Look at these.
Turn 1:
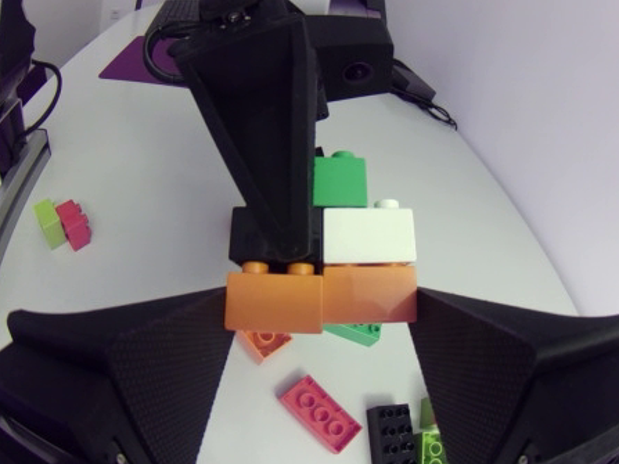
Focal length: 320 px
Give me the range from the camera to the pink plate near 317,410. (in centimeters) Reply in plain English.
Approximately 21 cm.
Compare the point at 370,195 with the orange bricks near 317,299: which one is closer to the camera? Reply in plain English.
The orange bricks near 317,299 is nearer the lens.
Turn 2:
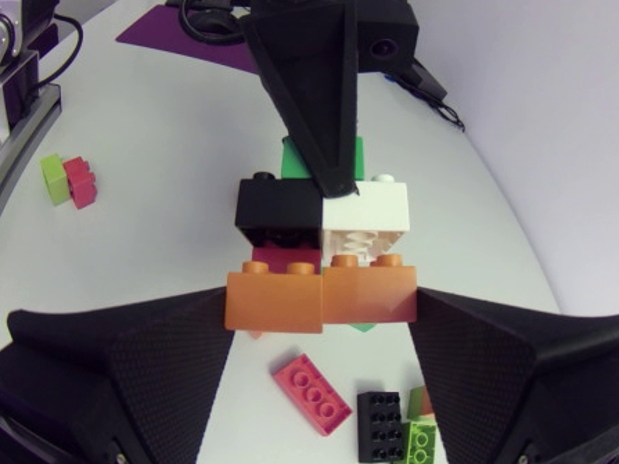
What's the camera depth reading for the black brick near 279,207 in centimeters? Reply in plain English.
Around 11 cm.
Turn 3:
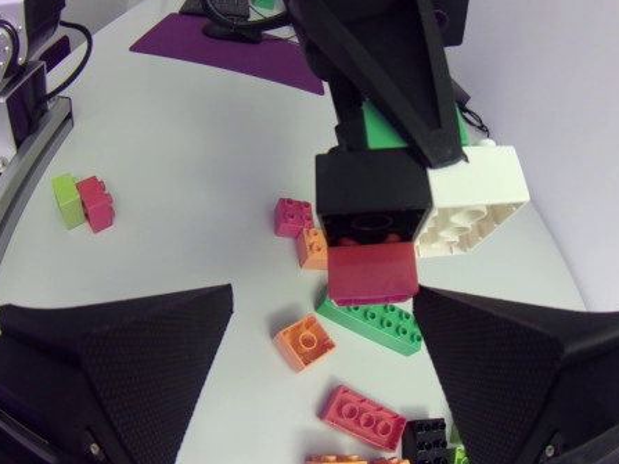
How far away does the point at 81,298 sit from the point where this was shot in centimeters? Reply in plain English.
I'd say 18 cm.
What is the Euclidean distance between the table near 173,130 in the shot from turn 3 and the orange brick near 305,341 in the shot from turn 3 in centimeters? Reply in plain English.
26 cm
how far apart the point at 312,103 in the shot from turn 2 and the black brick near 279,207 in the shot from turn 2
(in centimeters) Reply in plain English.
Straight line: 4 cm.
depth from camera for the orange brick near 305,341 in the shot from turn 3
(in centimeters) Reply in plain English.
22 cm.
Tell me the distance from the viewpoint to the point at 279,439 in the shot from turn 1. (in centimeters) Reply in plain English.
20 cm, roughly.
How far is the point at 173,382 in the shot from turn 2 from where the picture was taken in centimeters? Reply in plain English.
About 7 cm from the camera.
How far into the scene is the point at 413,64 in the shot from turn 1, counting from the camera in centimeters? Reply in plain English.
I'd say 102 cm.
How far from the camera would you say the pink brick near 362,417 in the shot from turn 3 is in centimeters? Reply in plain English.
20 cm, roughly.
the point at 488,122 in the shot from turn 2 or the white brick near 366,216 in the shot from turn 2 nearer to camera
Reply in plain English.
That would be the white brick near 366,216 in the shot from turn 2.
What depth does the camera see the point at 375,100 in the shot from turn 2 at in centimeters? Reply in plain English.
Its depth is about 64 cm.
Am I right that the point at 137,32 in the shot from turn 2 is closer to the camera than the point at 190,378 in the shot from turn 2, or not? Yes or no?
No
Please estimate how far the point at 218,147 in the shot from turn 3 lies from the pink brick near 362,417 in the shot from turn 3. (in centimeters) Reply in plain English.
About 30 cm apart.
